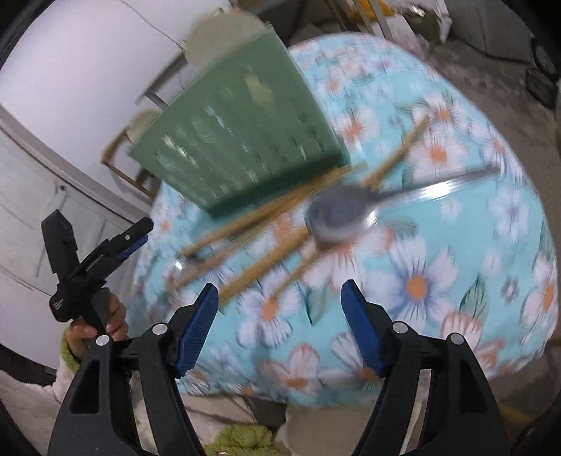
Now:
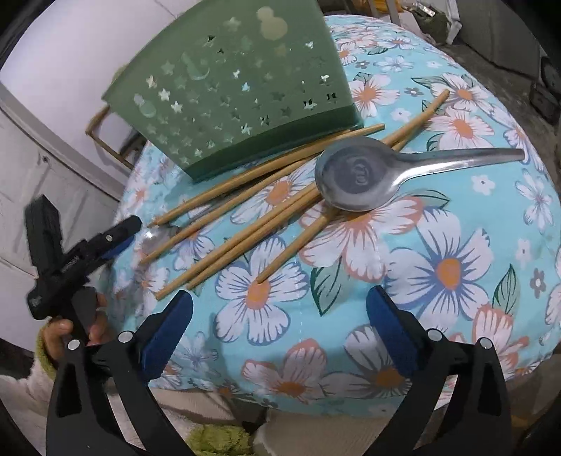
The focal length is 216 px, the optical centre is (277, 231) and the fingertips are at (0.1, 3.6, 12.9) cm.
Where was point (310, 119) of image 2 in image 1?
[304, 163]
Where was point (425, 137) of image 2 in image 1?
[402, 167]
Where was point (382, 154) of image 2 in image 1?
[361, 193]
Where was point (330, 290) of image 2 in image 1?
[320, 305]
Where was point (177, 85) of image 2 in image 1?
[191, 144]
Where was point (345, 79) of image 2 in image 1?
[330, 128]
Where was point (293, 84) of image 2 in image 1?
[286, 138]
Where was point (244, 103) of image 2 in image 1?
[247, 156]
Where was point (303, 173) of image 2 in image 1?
[300, 208]
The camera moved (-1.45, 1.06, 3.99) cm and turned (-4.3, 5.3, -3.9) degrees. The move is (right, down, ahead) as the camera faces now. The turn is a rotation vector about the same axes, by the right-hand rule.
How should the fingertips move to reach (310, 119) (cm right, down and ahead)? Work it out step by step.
In image 1: (304, 163)
Lens distortion: too large to triangulate
Estimated depth ≈ 15.4 cm
Right of the camera ≈ 2.6 cm
Down from the camera ≈ -8.9 cm
From the fingertips = (right, down, depth) - fingertips = (2.6, -8.9, 15.4) - (0.1, 3.6, 12.9) = (2.5, -12.5, 2.5) cm
Would closing now pinch that exact spot? no
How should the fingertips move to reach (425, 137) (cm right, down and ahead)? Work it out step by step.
In image 1: (402, 167)
Lens distortion: too large to triangulate
Estimated depth ≈ 11.8 cm
Right of the camera ≈ 10.7 cm
Down from the camera ≈ -6.8 cm
From the fingertips = (right, down, depth) - fingertips = (10.7, -6.8, 11.8) - (0.1, 3.6, 12.9) = (10.6, -10.4, -1.1) cm
Would closing now pinch that exact spot? no
